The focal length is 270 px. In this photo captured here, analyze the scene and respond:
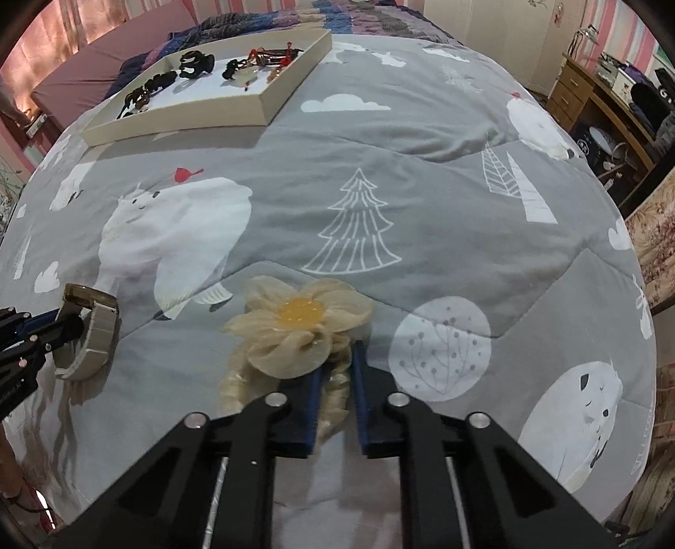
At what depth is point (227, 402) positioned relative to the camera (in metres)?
0.106

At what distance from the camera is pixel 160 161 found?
19.2cm

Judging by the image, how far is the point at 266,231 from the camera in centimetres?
15.6

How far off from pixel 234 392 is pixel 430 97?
299mm

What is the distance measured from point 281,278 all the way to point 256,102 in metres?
0.151

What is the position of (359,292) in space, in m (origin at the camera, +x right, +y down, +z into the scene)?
(0.011, 0.009, 0.139)

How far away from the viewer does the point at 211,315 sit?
0.135 metres

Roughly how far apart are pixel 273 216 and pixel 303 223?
20 mm

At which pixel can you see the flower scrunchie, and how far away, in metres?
(291, 332), 0.105 metres

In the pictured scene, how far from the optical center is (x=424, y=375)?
0.396ft

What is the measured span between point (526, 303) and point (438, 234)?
2.84 inches

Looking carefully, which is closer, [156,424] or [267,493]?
[267,493]

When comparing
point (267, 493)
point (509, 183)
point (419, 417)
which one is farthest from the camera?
point (509, 183)

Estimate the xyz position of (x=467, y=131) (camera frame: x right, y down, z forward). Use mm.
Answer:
(119, -131, 197)

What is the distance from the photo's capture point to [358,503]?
3.63 inches

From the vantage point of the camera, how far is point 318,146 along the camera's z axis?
0.186 meters

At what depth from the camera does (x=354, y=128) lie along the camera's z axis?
195mm
